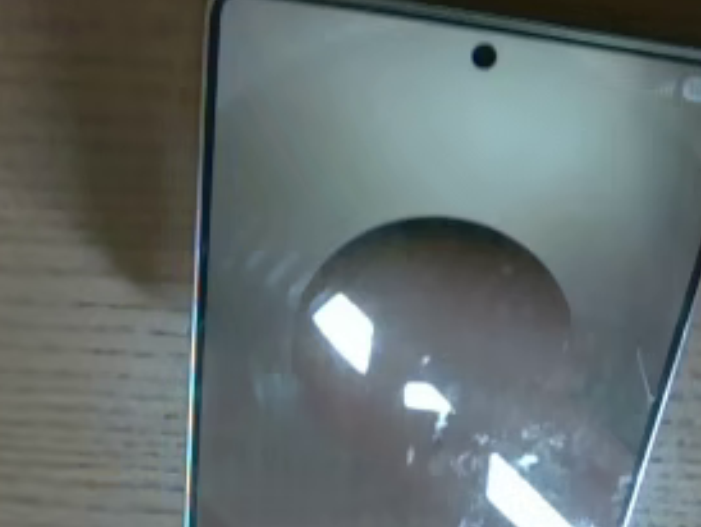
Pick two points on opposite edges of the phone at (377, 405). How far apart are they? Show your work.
Actual span: about 7.6 cm
Edge pixels: (192, 379), (648, 444)
Span in pixels = sqrt((648 - 192)^2 + (444 - 379)^2) = 461 px
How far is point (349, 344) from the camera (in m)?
0.132
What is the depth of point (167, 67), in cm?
12.3
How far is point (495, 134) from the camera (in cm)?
12.0
